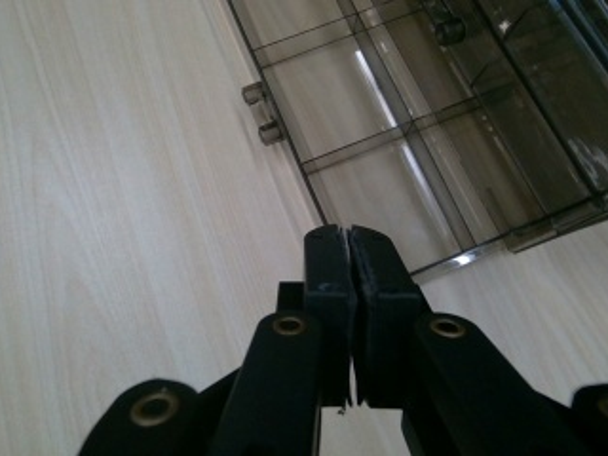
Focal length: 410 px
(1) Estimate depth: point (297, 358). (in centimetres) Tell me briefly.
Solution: From where the picture was taken, point (297, 358) is about 6.3 centimetres away.
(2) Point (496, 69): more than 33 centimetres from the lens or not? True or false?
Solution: False.
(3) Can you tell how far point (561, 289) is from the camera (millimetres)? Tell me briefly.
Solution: Point (561, 289) lies at roughly 222 millimetres from the camera.
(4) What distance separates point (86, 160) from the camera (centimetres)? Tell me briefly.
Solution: The z-distance from the camera to point (86, 160) is 22.6 centimetres.
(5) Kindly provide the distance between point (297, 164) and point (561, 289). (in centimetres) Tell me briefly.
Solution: The actual distance between point (297, 164) and point (561, 289) is close to 15.8 centimetres.
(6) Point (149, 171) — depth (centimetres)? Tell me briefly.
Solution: From the viewpoint of this photo, point (149, 171) is 22.6 centimetres away.
